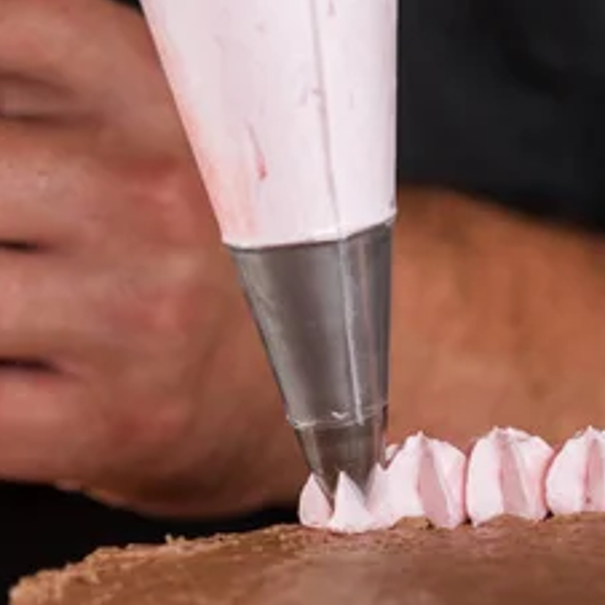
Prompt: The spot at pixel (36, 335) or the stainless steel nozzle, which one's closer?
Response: stainless steel nozzle

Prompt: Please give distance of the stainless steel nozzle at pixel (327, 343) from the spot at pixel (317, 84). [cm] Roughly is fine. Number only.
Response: 5

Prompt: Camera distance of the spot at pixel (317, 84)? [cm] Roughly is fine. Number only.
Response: 47

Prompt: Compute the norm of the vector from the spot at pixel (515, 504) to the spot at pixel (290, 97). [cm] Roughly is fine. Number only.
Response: 9

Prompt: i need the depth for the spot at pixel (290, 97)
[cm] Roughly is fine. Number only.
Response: 47

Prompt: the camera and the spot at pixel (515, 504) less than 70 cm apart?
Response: Yes.

